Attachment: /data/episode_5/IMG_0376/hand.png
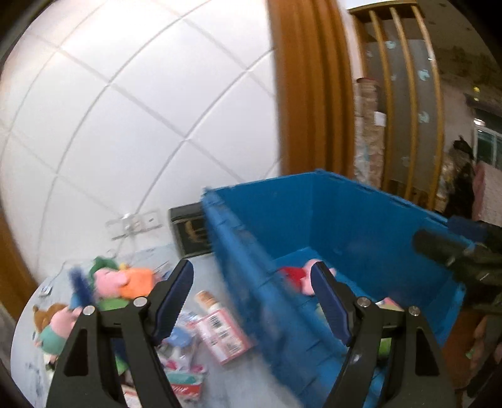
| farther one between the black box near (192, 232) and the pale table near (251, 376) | The black box |
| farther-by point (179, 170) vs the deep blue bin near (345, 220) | 7.5 inches |
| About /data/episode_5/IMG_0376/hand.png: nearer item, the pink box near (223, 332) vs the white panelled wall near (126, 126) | The pink box |
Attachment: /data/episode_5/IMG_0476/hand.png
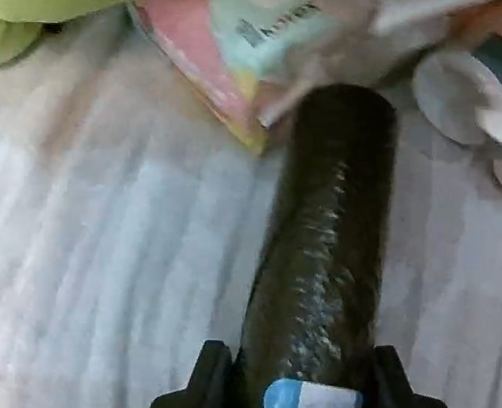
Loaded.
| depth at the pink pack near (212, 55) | 6.3 inches |
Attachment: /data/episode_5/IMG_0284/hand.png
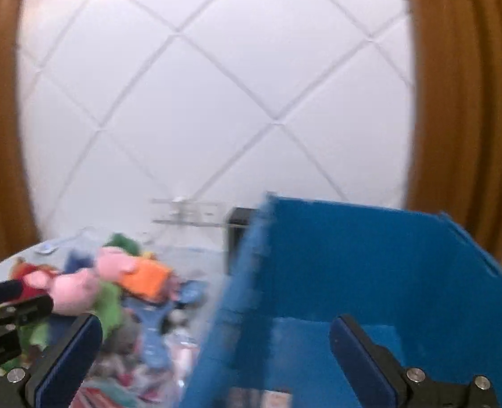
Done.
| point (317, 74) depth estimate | 29.6 inches |
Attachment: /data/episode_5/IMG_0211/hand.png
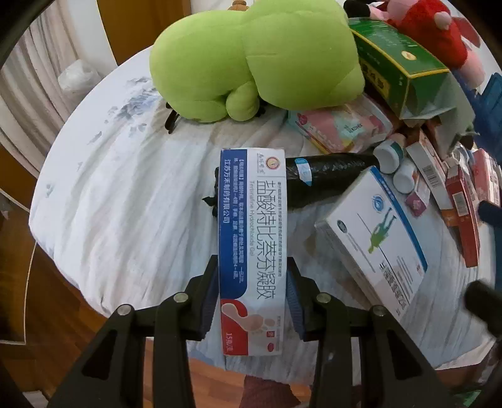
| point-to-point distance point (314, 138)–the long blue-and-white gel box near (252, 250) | 6.0 inches |
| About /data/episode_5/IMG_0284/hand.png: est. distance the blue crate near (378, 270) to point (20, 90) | 52.6 inches |
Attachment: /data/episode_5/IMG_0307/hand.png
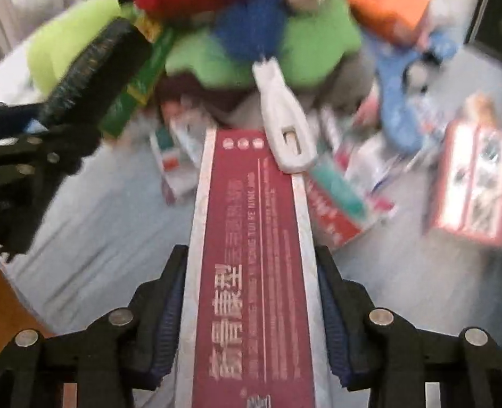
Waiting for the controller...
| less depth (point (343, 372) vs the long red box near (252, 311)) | Point (343, 372) |
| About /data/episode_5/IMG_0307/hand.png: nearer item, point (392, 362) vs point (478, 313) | Point (392, 362) |
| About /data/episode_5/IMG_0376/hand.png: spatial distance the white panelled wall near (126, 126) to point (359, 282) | 38.8 inches |
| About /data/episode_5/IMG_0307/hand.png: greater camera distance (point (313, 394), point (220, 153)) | Point (220, 153) |
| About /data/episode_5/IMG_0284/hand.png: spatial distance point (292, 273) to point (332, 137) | 17.2 inches |
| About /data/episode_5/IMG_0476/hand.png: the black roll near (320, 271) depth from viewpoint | 4.5 inches |
